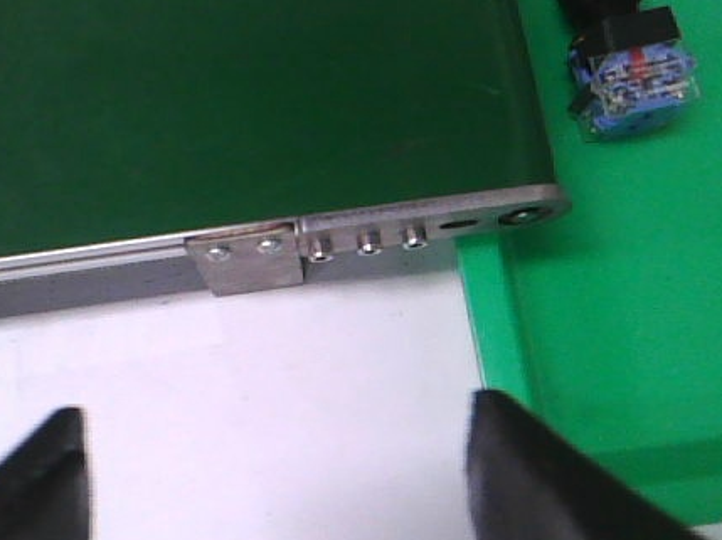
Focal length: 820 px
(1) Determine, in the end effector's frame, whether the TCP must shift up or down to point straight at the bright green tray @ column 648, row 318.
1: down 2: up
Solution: 1
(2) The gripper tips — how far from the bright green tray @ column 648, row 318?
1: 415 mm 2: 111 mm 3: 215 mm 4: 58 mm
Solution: 3
